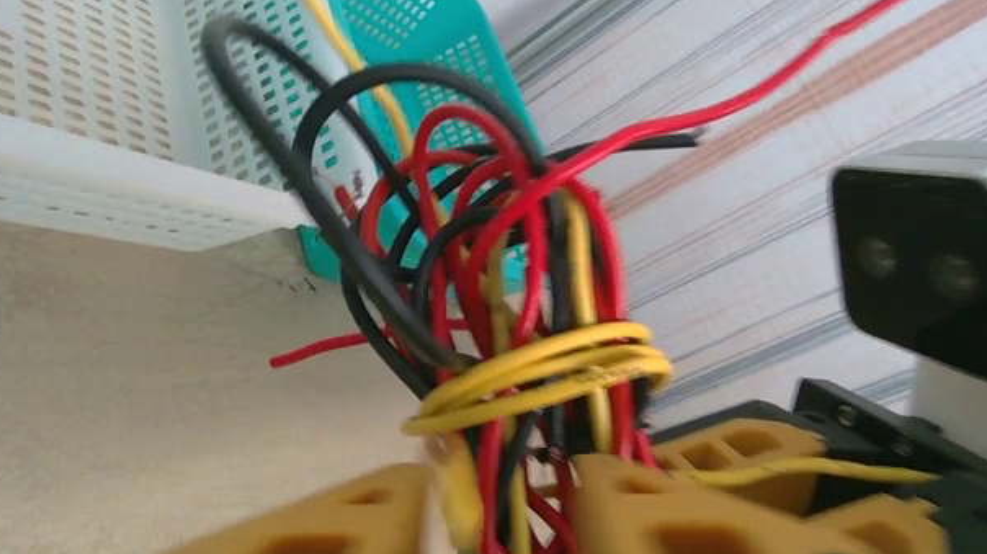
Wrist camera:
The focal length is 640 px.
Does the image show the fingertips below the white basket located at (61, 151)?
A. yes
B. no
A.
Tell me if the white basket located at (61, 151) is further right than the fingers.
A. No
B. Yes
A.
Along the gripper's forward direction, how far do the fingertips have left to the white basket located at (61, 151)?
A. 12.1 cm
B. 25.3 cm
A.
